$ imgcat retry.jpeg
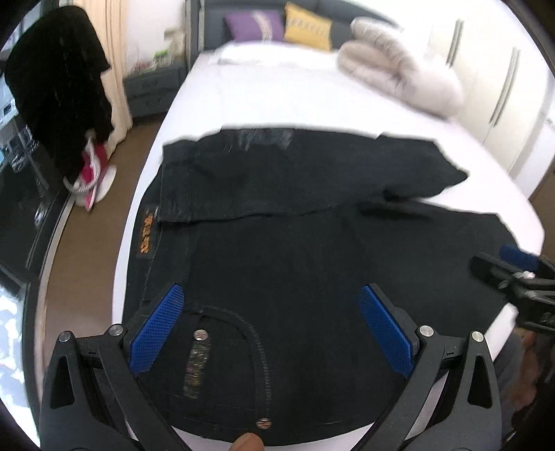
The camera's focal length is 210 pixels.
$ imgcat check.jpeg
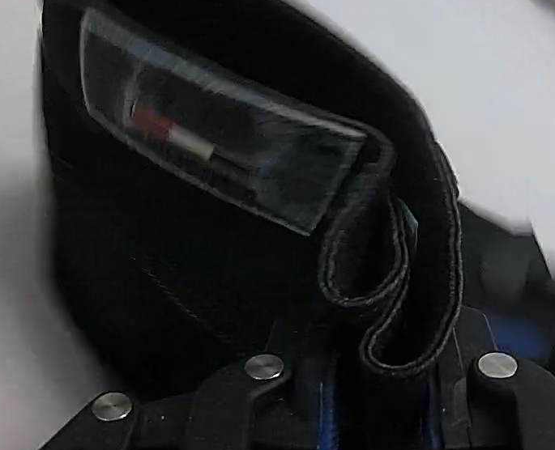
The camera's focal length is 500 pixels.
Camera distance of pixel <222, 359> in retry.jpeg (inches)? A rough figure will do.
5 inches
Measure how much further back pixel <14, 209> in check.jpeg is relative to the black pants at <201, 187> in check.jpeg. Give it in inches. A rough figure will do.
6 inches
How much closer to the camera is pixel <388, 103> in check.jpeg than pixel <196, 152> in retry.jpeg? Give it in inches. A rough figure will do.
8 inches
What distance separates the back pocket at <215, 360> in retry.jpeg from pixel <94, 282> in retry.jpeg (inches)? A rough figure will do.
40 inches
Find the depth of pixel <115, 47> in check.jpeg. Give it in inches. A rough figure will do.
4 inches
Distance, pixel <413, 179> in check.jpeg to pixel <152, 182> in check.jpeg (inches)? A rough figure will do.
3 inches
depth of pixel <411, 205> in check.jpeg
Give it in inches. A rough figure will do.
4 inches
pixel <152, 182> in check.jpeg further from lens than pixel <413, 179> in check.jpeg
yes
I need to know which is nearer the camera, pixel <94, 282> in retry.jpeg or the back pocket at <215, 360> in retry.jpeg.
the back pocket at <215, 360> in retry.jpeg
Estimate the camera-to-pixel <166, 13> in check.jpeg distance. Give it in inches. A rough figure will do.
4 inches
